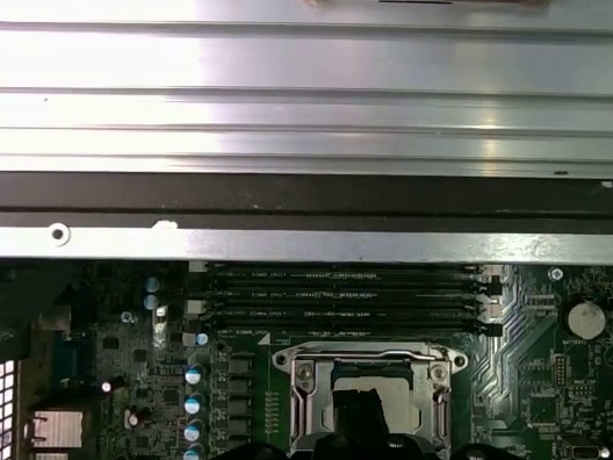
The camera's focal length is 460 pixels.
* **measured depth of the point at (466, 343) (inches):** 9.5
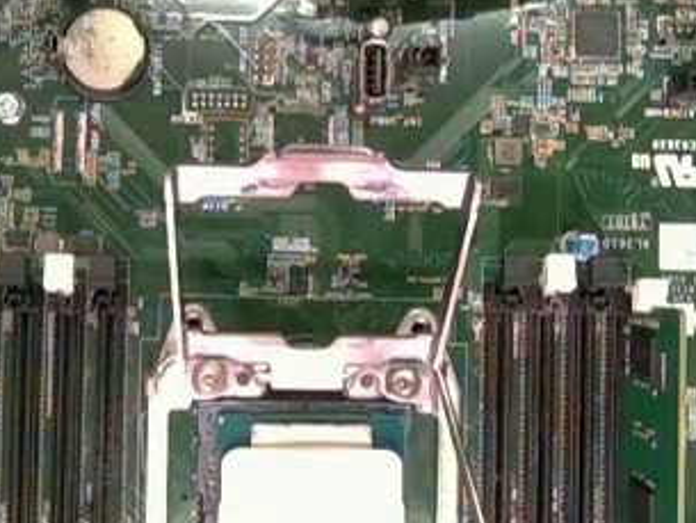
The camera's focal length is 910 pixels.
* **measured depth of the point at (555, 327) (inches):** 8.8
